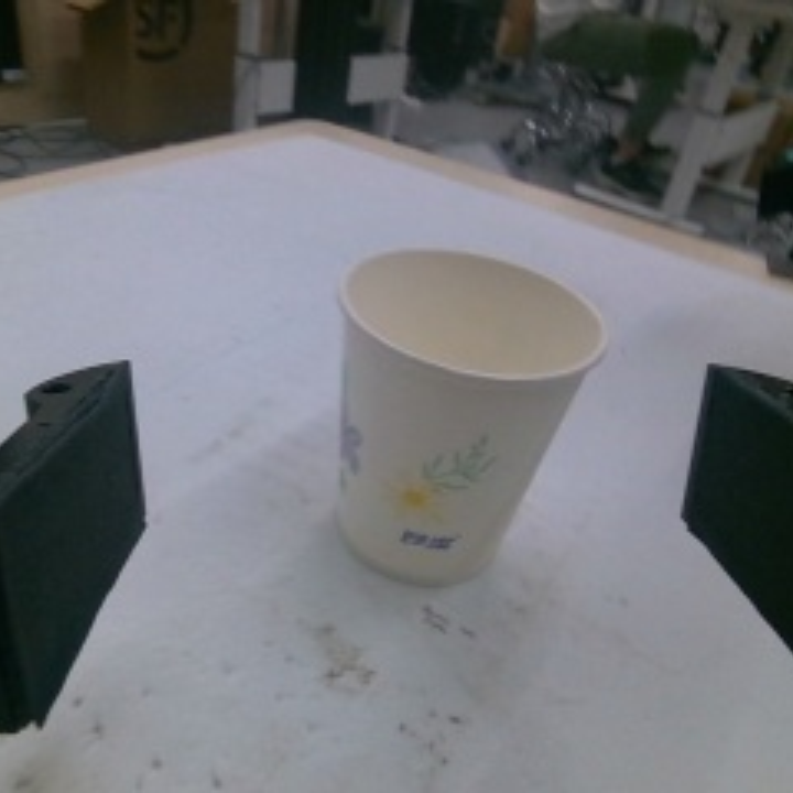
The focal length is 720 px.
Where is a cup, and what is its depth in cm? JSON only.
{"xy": [457, 437], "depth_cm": 17.7}
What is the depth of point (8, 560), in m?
0.067
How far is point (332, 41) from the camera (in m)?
1.318
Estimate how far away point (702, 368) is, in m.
0.355
